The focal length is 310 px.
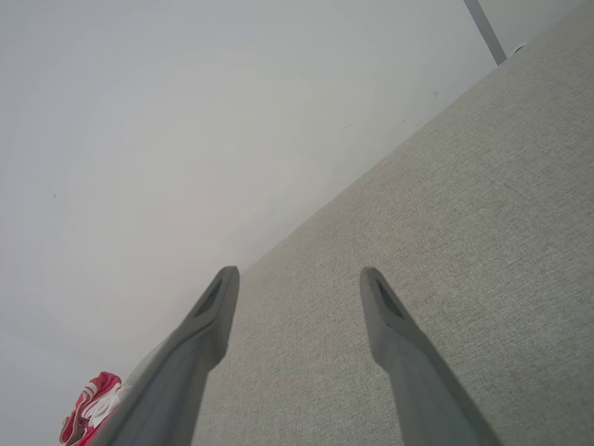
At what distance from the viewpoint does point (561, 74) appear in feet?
0.83

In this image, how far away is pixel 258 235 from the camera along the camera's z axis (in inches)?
26.26

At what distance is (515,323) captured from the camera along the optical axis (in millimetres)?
160

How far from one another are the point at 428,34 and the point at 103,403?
0.80 metres

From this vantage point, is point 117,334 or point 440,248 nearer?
point 440,248

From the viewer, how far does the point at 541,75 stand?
0.27 metres

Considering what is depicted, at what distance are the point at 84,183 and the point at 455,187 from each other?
2.146 ft

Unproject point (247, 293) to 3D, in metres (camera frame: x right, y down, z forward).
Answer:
(-0.065, 0.094, 0.409)

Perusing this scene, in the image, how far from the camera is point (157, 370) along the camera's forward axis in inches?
2.65

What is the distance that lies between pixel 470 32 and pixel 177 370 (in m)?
0.59

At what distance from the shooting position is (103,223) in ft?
2.14

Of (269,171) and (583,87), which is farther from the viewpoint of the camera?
(269,171)

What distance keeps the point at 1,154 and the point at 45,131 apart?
0.12m

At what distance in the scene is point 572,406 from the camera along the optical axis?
0.409 feet

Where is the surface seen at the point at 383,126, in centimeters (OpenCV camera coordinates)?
(15.3, -16.9, 54.0)

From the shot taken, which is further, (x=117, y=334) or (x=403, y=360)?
(x=117, y=334)

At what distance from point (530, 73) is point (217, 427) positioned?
1.457ft

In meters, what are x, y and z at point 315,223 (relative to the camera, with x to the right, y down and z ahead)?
(0.025, 0.001, 0.413)

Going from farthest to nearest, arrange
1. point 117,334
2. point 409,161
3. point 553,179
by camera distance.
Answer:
point 117,334 > point 409,161 > point 553,179

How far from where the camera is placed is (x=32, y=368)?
34.50 inches

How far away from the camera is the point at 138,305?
0.79 metres

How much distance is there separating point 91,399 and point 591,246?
2.252 ft

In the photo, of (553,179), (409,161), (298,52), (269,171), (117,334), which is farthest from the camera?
(117,334)
